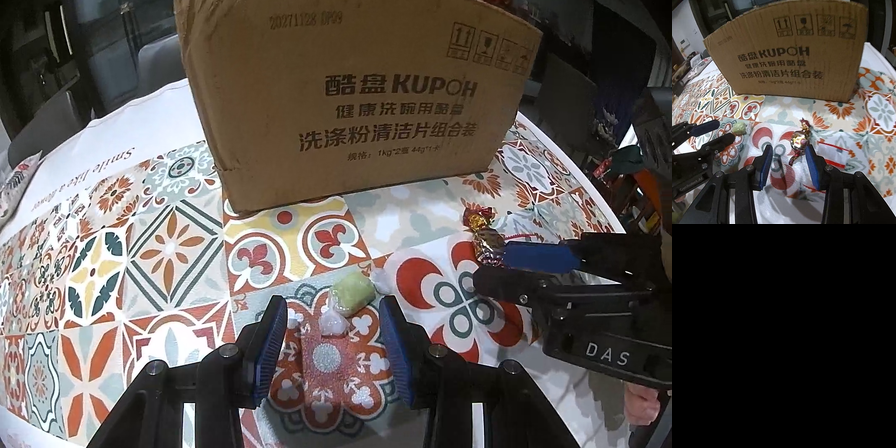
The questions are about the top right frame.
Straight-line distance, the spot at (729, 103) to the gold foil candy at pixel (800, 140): 18.7cm.
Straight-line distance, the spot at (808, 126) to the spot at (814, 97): 5.2cm.
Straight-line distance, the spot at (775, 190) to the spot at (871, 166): 13.3cm.
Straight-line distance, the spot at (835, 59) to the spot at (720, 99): 26.5cm.
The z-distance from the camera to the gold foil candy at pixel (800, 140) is 12.6cm.
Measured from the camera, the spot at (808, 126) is 14.8cm away.
